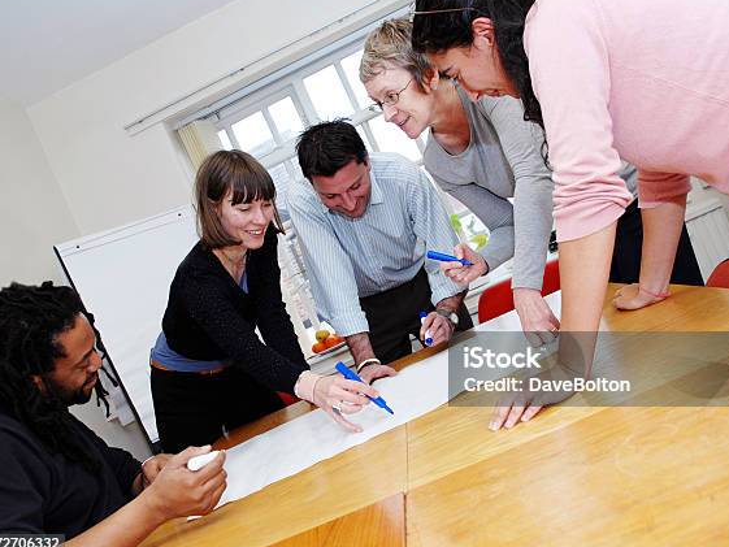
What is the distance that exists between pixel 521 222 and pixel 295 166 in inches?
118

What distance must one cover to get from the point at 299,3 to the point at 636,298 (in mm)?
3225

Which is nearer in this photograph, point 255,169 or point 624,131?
point 624,131

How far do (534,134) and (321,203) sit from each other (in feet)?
2.63

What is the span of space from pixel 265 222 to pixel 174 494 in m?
0.93

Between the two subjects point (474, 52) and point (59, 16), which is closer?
point (474, 52)

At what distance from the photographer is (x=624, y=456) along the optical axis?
0.71m

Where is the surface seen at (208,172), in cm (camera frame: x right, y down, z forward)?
(-42, -27, 187)

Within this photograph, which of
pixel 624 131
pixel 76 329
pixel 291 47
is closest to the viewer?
pixel 624 131

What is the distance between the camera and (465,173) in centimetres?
193

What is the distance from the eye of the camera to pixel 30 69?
3.80 m

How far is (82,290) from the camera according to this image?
3469 mm

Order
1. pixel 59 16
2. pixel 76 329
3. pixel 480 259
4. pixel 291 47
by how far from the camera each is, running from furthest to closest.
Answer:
pixel 291 47 → pixel 59 16 → pixel 480 259 → pixel 76 329

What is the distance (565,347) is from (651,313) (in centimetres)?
38

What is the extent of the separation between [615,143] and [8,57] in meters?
3.50

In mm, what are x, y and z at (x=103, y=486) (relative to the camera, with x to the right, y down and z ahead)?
(-531, 433, 1414)

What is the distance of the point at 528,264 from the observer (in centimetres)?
148

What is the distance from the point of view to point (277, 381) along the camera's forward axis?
5.39ft

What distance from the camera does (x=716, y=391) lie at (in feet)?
2.59

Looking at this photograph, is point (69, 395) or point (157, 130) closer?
point (69, 395)

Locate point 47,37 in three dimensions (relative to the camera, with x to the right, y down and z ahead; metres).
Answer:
(-1.60, -1.19, 3.51)

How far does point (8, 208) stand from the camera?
3.59 metres

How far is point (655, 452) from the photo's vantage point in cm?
70
